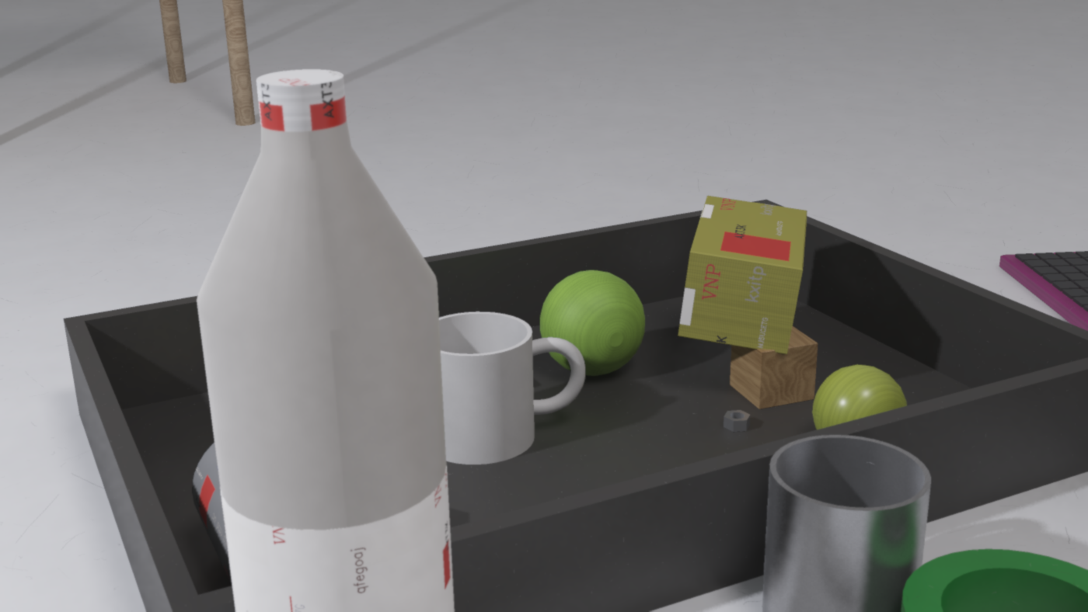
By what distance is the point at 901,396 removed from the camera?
2.605 feet

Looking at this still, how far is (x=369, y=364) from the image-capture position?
0.434 meters

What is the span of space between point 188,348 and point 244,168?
680 millimetres

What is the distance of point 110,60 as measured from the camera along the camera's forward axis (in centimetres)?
230.9

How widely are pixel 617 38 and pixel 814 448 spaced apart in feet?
6.166

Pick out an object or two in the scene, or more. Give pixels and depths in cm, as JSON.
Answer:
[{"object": "nut", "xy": [737, 421], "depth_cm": 84.7}]

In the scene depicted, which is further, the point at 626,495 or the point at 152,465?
the point at 152,465

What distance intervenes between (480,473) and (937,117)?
117.6 centimetres

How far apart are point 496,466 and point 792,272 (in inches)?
9.38

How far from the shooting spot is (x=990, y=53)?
7.278ft

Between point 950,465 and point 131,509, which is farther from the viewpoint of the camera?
point 950,465

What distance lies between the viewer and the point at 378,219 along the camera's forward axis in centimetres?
44.2

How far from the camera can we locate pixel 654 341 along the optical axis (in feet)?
3.287

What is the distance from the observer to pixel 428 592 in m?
0.484

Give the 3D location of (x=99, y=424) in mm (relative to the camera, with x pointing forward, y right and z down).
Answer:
(735, -262, 70)

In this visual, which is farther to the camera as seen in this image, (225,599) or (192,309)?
(192,309)

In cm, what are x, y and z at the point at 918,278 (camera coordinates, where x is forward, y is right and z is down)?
(94.0, 28.2, -2.1)

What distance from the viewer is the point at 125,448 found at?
0.687 metres
